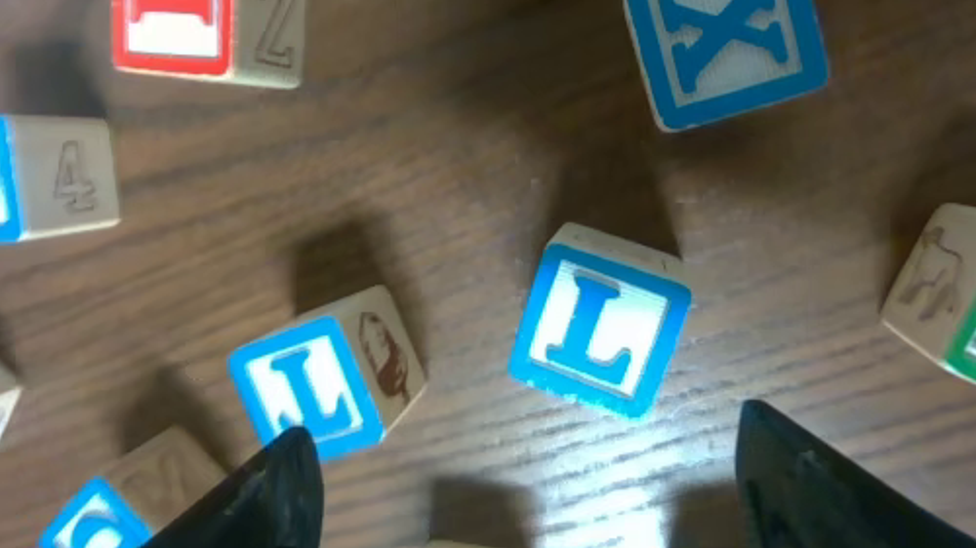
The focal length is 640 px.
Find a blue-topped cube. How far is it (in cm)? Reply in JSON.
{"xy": [717, 0], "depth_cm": 11.2}
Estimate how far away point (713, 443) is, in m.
0.155
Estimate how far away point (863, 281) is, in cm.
14.3
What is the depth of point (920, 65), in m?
0.134
